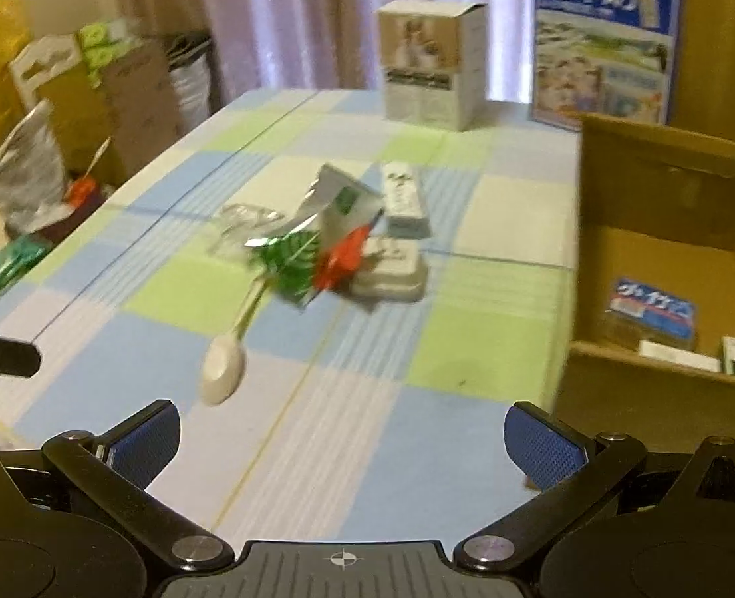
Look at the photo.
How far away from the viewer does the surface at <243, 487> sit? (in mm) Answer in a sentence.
The estimated depth of the surface at <243, 487> from the camera is 309 millimetres.

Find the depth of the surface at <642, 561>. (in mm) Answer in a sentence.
The surface at <642, 561> lies at roughly 51 millimetres from the camera.

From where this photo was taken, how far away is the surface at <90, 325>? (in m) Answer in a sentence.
The range from the camera to the surface at <90, 325> is 0.441 metres.

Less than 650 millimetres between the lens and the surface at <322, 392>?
yes

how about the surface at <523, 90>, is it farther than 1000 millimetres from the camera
yes

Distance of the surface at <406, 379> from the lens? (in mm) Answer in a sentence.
The surface at <406, 379> has a depth from the camera of 374 millimetres.

